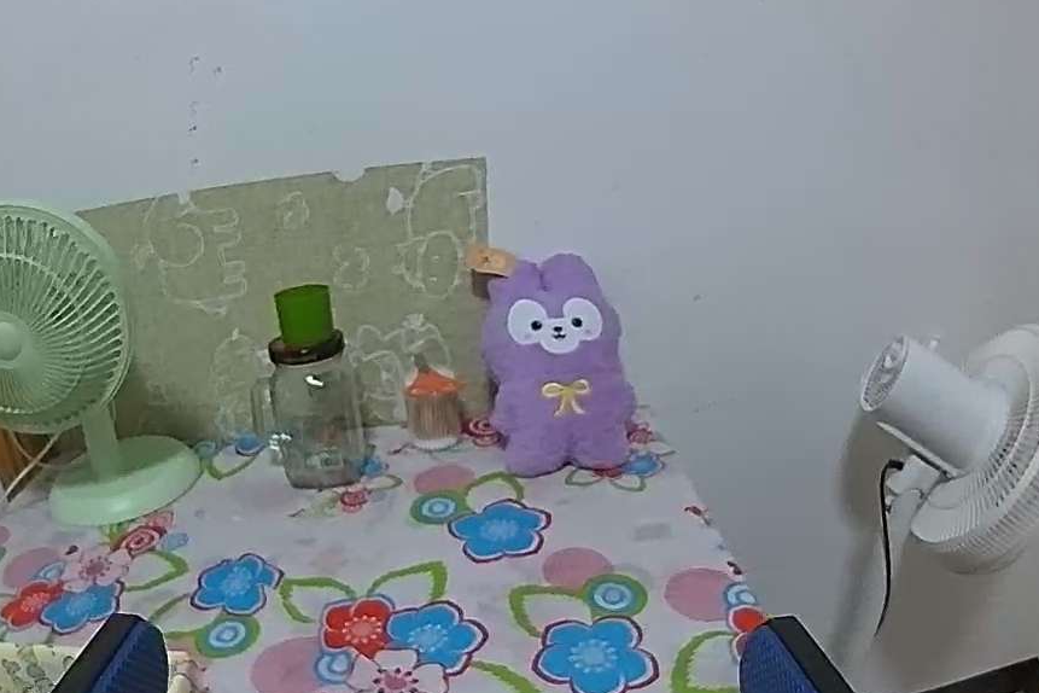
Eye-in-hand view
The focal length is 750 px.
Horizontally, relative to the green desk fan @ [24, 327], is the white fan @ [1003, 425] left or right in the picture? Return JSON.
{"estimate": "right"}
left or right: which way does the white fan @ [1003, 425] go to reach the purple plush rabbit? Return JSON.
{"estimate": "left"}
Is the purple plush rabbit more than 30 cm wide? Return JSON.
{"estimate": false}
